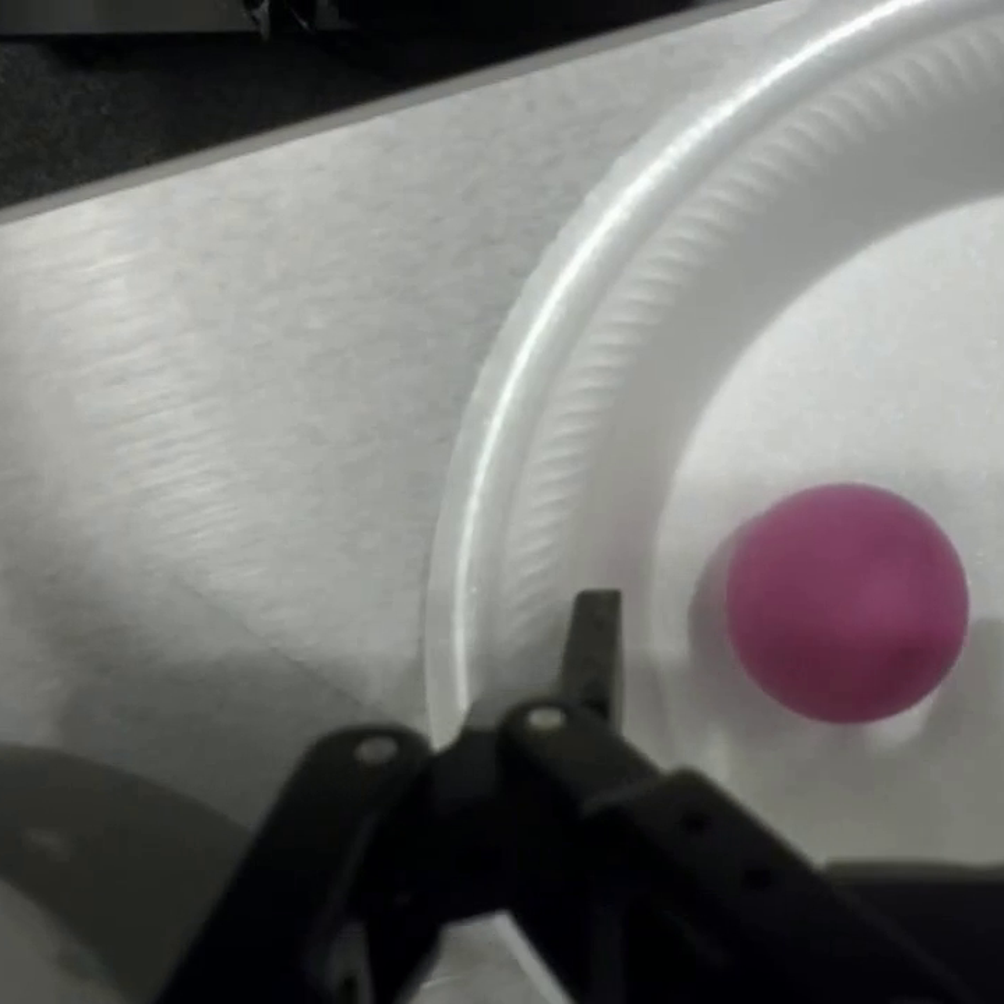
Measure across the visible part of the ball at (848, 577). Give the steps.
Physical size ≈ 4.2 cm
Edges: (785, 707), (890, 493)
Size in the image = √((890 − 785)² + (707 − 493)²) = 238 px
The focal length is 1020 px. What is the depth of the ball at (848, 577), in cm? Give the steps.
Depth = focal length × physical size / size in the image = 1020 × 4.2 / 238 = 18.0 cm
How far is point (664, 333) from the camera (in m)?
0.17
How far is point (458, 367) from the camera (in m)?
0.19
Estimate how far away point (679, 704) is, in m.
0.20
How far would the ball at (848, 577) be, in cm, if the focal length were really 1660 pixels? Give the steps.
Depth = focal length × physical size / size in the image = 1660 × 4.2 / 238 = 29.3 cm
